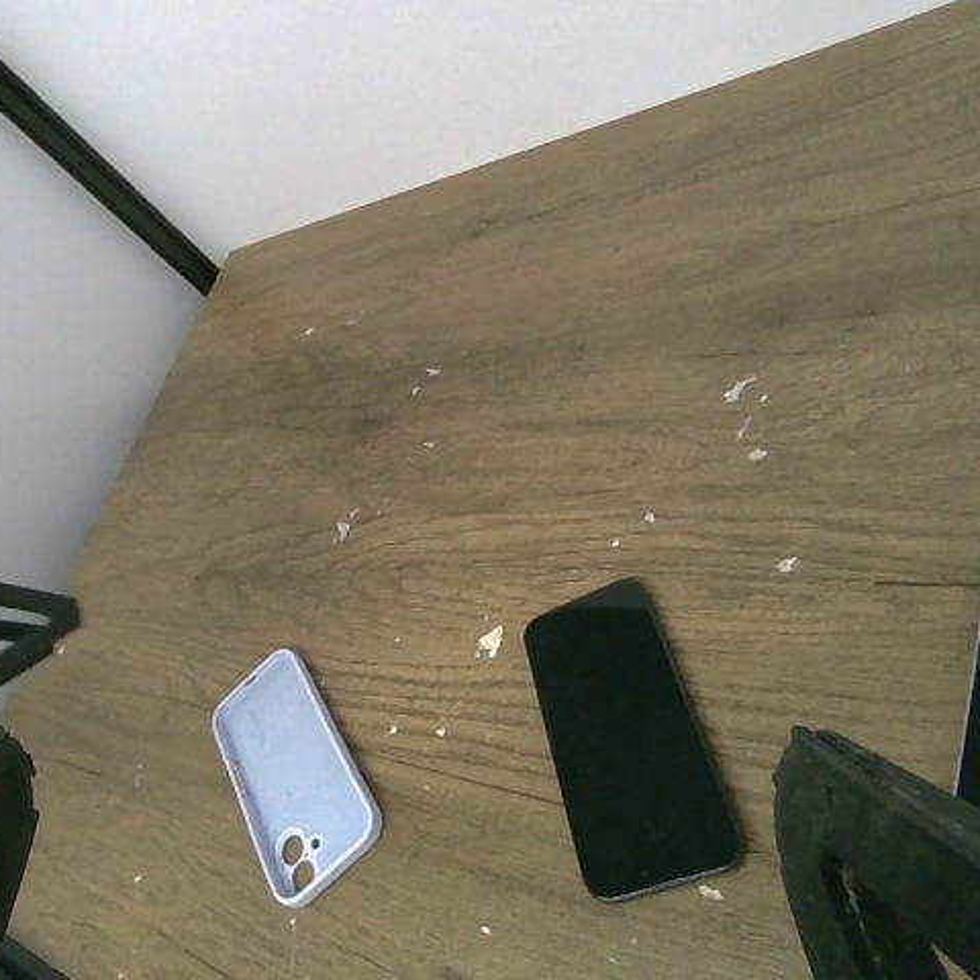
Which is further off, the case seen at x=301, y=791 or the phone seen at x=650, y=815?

Farther: the case

